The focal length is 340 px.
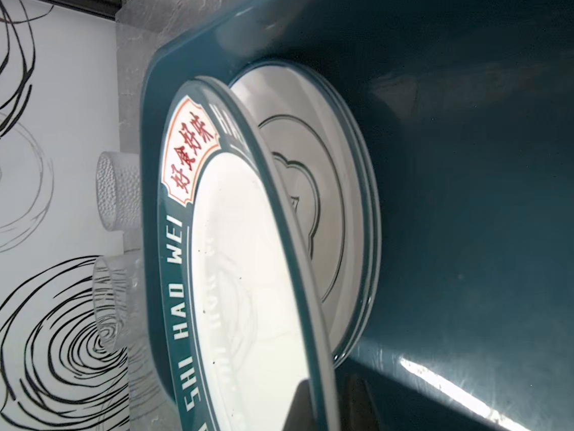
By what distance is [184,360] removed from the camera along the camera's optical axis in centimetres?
23.4

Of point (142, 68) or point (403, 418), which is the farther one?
point (142, 68)

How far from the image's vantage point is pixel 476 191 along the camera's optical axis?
0.150m

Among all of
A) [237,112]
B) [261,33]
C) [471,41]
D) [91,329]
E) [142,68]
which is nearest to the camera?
[237,112]

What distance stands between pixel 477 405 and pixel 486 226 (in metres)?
0.083

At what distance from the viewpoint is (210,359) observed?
21.2cm

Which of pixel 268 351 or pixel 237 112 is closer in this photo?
pixel 237 112

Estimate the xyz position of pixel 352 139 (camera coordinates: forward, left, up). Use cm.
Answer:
(16.7, -3.3, 3.6)

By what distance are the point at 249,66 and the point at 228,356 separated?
16.8cm

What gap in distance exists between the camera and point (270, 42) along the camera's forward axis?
0.202 m

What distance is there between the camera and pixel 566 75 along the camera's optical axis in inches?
4.67

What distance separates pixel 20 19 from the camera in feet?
1.819

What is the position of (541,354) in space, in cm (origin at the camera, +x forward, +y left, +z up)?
(13.5, -10.9, -5.6)

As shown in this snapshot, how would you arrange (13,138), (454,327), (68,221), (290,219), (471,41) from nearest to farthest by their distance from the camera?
(290,219) < (471,41) < (454,327) < (13,138) < (68,221)

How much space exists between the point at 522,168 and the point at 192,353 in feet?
0.693

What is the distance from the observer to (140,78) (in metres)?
0.496

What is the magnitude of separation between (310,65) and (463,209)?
0.417 ft

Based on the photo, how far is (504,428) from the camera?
5.90 inches

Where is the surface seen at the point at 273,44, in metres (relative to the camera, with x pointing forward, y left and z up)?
(0.203, 0.007, 0.096)

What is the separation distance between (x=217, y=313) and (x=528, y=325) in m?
0.157

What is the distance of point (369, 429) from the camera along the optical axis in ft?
0.234

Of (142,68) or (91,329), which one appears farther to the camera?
(91,329)
